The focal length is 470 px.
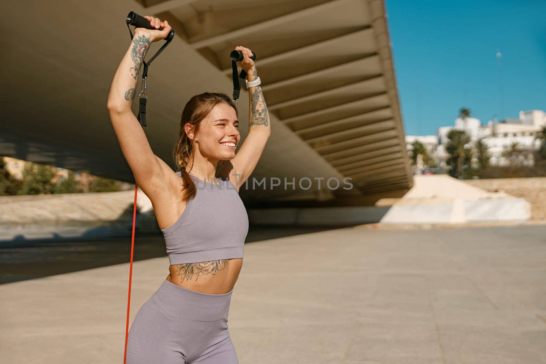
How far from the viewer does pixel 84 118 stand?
1374 cm

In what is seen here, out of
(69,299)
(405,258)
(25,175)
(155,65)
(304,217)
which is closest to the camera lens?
(69,299)

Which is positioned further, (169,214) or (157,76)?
(157,76)

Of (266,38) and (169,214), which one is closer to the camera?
(169,214)

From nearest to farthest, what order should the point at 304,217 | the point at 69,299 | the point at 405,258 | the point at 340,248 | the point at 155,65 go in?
the point at 69,299 < the point at 155,65 < the point at 405,258 < the point at 340,248 < the point at 304,217

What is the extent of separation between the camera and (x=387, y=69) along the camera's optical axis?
40.6ft

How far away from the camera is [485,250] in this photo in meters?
14.9

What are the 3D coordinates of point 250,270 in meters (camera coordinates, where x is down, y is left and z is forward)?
(2.07, 0.52, 10.94)

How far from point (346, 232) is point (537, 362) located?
22928 millimetres

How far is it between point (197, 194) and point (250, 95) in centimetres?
107

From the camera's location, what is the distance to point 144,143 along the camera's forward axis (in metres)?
1.77

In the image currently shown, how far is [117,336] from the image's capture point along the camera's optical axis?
17.1 feet

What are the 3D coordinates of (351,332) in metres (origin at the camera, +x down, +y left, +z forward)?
(1.76, -0.92, 5.44)

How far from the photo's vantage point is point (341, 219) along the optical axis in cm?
3659

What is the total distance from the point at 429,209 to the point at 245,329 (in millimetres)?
31123

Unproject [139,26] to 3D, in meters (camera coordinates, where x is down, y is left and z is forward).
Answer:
(-0.64, 0.55, 1.92)

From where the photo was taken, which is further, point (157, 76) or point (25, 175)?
point (25, 175)

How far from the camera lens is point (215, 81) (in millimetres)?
11375

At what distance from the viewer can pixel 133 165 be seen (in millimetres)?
1765

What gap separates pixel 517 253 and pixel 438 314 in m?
8.85

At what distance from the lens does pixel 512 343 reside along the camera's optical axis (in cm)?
494

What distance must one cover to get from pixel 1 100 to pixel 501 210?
32818mm

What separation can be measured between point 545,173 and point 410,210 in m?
51.8
